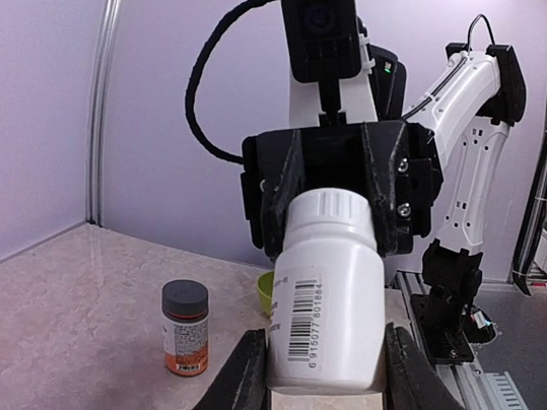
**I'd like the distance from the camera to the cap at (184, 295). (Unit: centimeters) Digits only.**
34.3

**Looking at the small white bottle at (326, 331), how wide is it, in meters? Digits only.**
0.029

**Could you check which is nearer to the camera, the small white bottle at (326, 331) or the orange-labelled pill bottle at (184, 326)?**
small white bottle

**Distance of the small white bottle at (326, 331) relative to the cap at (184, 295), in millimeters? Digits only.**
317

